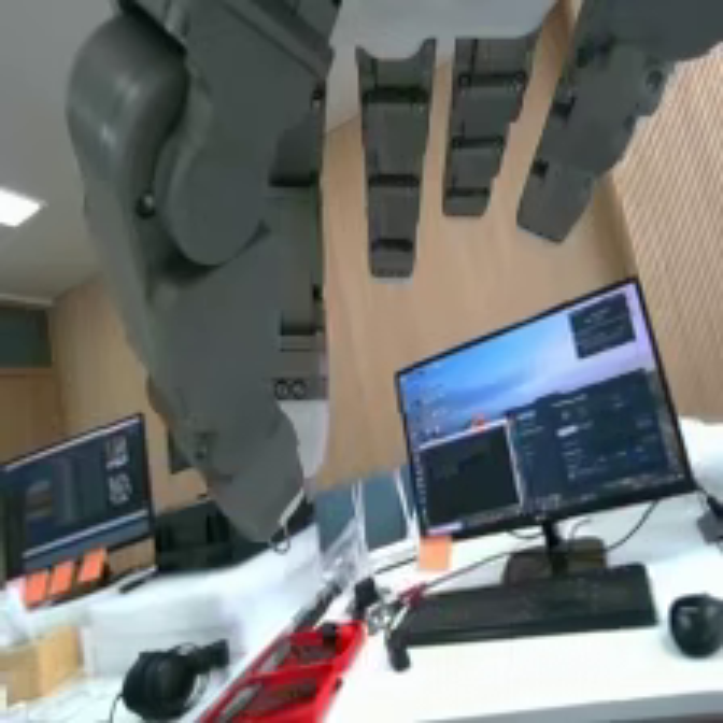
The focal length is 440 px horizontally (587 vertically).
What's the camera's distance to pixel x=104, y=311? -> It's 408.1 cm away.
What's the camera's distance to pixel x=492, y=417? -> It's 97.4 cm away.
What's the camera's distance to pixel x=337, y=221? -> It's 300.5 cm away.
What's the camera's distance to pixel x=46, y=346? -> It's 433.7 cm away.
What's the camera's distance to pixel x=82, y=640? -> It's 120.6 cm away.
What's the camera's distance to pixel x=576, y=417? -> It's 89.0 cm away.
